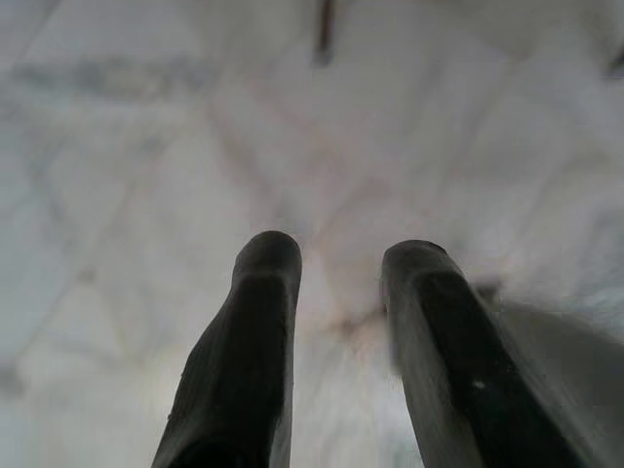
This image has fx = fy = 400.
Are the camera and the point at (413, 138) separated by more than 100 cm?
no
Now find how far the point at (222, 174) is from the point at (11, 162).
43.9 cm
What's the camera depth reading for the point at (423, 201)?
62.5 cm
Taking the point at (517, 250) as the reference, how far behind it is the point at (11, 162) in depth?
13.3 cm
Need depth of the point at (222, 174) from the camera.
64.7 cm
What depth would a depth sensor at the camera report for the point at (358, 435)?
62.7 cm
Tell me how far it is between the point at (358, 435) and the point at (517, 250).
38.4 cm
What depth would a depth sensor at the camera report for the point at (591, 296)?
60.5 cm
